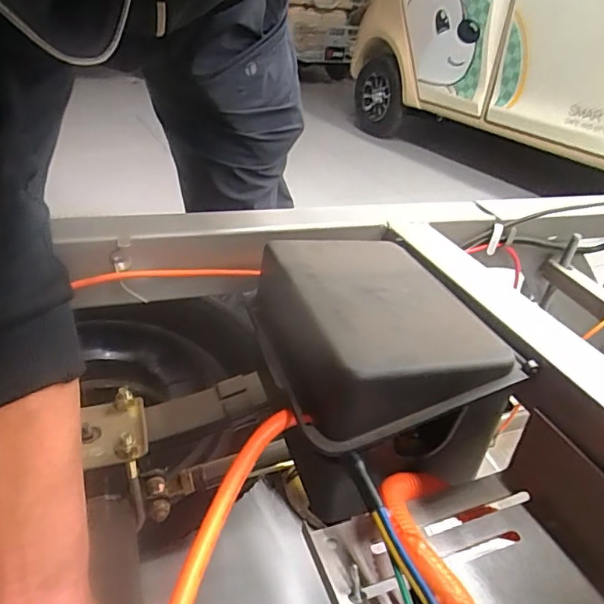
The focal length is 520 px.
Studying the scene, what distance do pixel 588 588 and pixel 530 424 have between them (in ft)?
0.287

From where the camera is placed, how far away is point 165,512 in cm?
53.3

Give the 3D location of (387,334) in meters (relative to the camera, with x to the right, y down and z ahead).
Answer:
(0.050, 0.019, 0.308)

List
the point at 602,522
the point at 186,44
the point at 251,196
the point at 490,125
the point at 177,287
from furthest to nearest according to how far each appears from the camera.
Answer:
the point at 490,125 > the point at 251,196 > the point at 186,44 > the point at 177,287 > the point at 602,522

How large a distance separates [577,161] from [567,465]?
7.570 feet

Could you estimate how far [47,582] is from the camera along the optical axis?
1.022ft

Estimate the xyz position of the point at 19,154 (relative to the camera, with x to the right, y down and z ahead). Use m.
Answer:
(-0.165, -0.086, 0.305)

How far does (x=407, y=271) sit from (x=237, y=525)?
0.575 metres

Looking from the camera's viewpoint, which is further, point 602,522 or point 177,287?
point 177,287

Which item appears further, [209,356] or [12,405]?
[209,356]

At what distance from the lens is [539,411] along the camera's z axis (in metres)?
0.308

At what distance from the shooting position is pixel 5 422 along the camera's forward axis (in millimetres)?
296

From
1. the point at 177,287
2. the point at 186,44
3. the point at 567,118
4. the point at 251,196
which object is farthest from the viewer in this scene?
the point at 567,118

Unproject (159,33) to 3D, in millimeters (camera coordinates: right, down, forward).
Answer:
(-141, -265, 518)

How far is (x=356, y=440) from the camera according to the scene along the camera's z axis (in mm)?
281

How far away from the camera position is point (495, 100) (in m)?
2.639

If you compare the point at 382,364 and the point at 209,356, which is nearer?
the point at 382,364

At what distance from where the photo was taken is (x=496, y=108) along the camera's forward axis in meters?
2.634

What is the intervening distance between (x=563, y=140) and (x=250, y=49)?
6.917 feet

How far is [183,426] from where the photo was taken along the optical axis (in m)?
0.517

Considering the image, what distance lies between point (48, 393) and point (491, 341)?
26.9cm

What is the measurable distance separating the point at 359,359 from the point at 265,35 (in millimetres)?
475

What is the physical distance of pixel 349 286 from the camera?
0.352m
